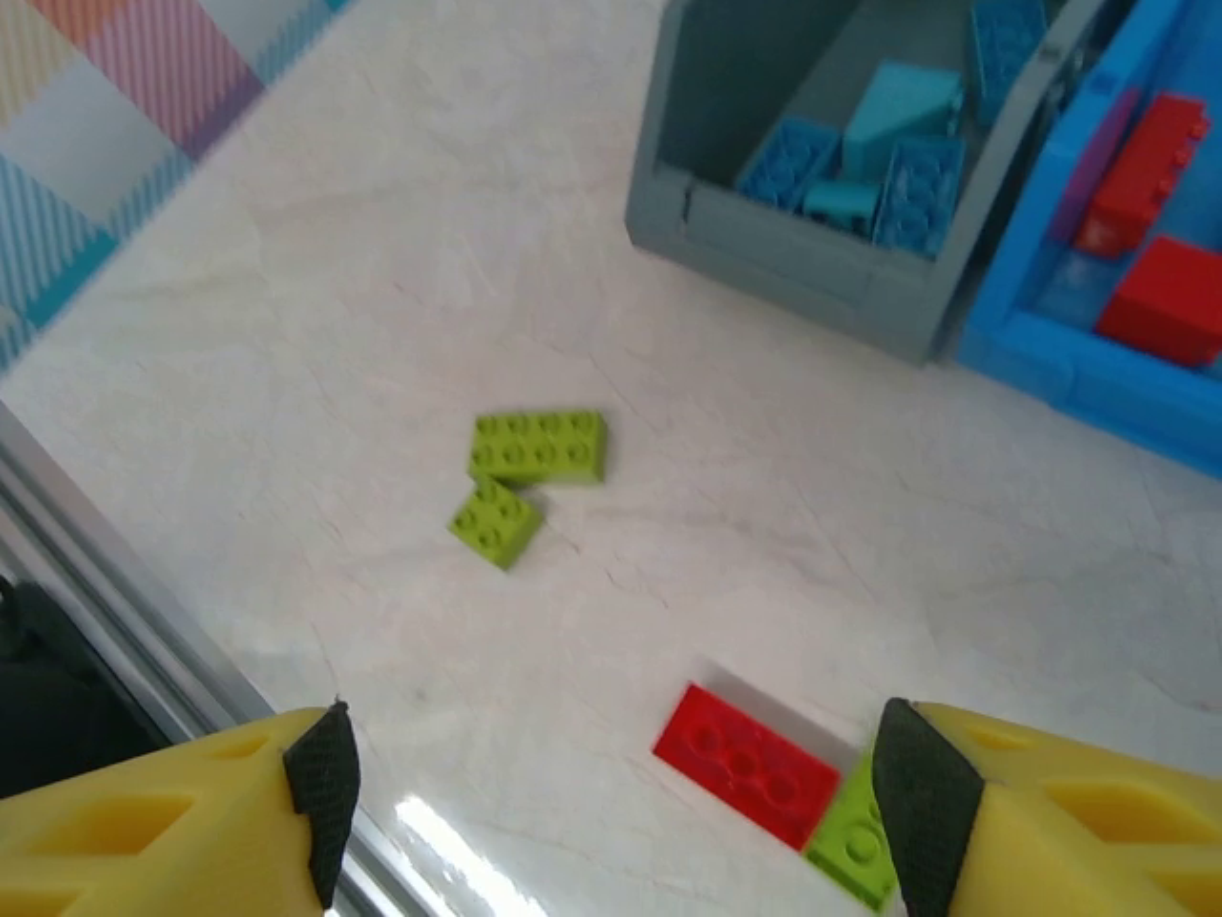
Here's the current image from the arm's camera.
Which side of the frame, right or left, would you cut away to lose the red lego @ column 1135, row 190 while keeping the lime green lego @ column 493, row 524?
Right.
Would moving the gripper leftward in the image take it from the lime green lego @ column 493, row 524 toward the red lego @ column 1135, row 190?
No.
